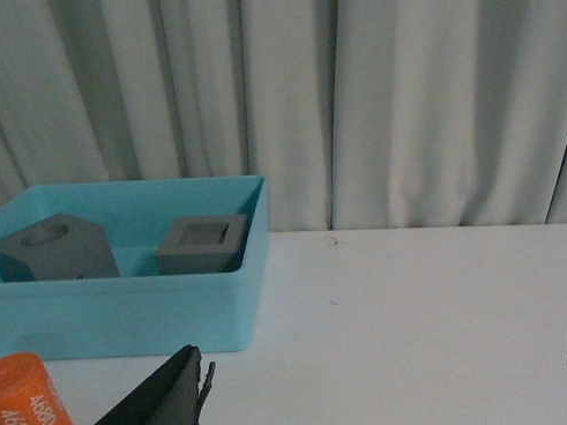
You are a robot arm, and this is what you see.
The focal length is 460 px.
Do you know how far the fingertips are from the orange cylinder at 13,389?
Answer: ~351 millimeters
Which way is the square-recess cube at 200,245 from the gripper, left or right?
Answer: left
By how much should the gripper move forward to bring its tips level with the square-recess cube at 200,245?
Answer: ~359 millimeters
